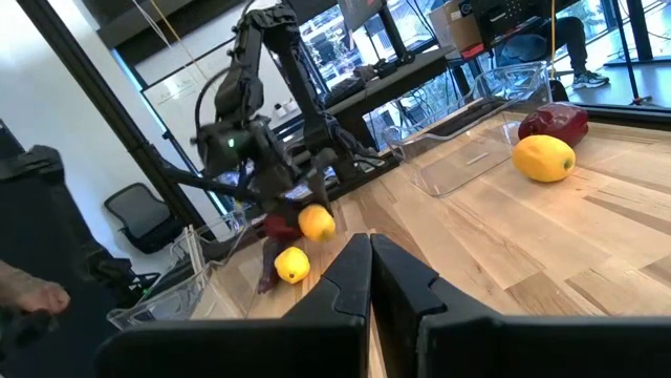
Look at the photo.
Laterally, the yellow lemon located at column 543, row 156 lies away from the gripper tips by 23 centimeters right.
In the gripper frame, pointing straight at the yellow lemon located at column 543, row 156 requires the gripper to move down.
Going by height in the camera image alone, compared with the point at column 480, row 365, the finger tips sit higher.
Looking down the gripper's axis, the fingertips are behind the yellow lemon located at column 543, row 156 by 30 centimeters.
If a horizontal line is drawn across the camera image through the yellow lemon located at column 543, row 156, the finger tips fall below it.
